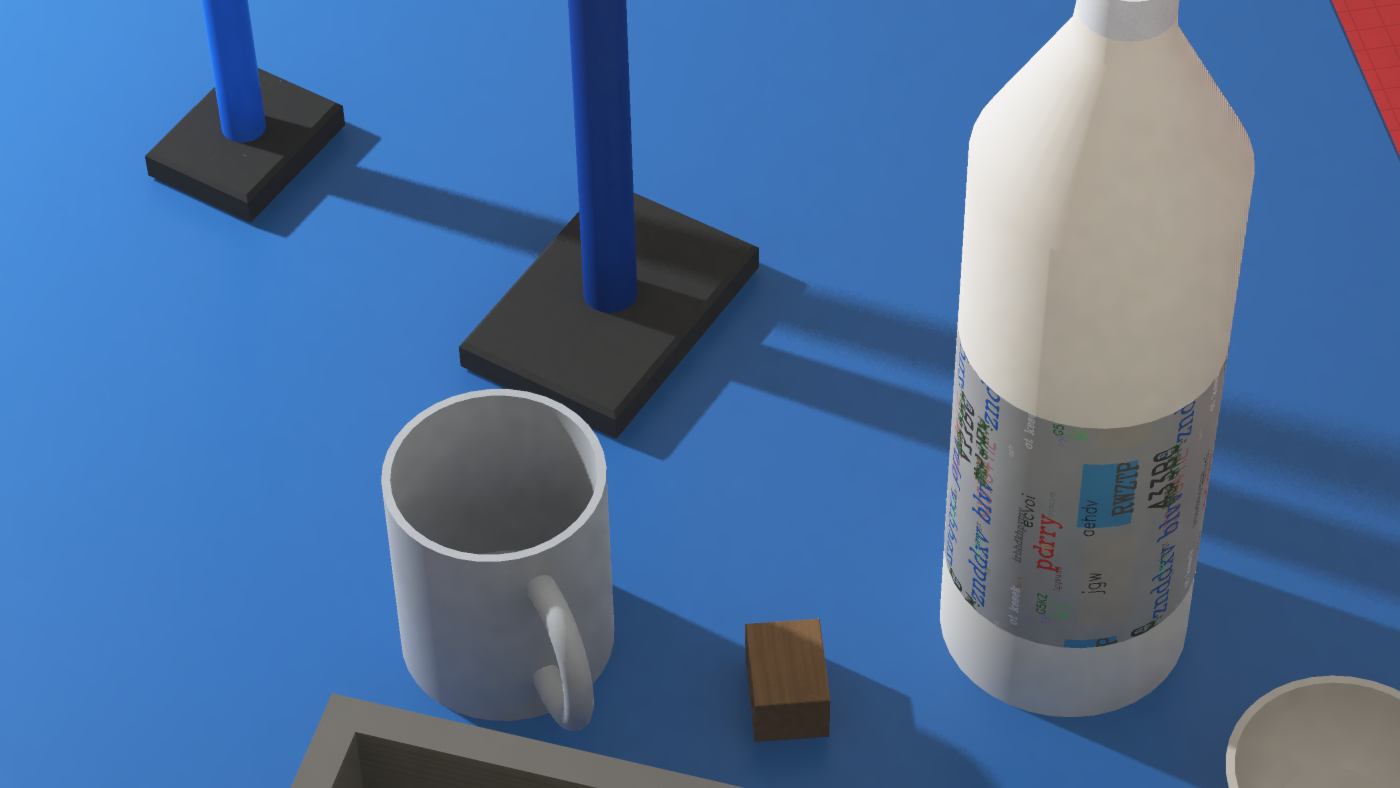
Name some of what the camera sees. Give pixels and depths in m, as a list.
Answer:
- block (787,680): 1.237 m

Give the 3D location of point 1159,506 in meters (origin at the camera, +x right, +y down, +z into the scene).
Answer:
(0.150, 0.037, 1.173)

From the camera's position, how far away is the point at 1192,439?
1159mm

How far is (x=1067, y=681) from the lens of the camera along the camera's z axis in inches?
48.67

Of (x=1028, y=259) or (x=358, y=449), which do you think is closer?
(x=1028, y=259)

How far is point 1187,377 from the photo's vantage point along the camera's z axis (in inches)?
44.47

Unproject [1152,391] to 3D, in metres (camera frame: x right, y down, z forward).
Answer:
(0.142, -0.001, 1.125)

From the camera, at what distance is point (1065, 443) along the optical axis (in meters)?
1.143

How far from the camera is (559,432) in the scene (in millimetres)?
1238

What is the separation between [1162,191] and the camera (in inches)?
42.14

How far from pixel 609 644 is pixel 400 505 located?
0.092 m

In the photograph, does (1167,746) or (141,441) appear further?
(141,441)

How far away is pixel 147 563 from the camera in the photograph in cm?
130.2

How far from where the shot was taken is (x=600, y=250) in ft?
4.378

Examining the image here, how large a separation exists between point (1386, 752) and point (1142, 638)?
0.302 feet

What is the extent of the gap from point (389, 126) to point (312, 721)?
29.6cm

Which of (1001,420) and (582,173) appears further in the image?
(582,173)

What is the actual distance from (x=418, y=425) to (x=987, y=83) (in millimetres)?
345
